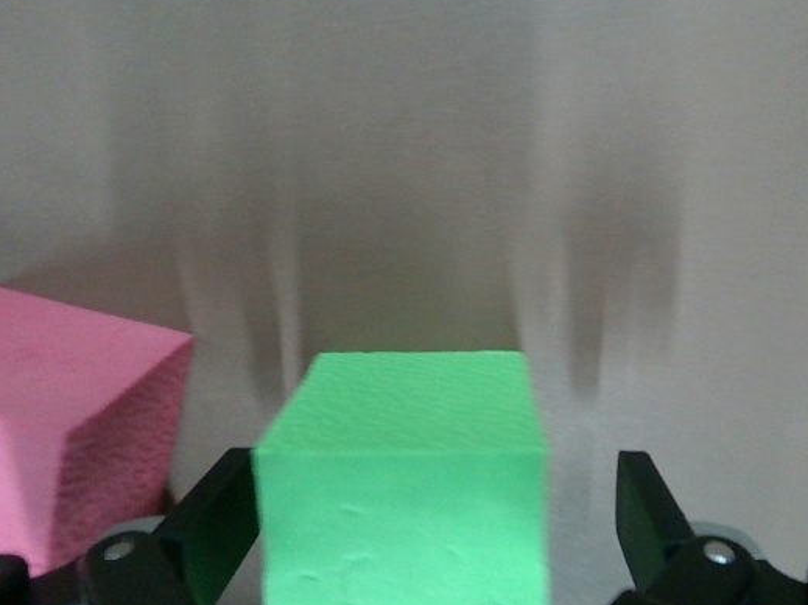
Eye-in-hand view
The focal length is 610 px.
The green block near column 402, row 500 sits 0.052 m from the gripper's fingertips.
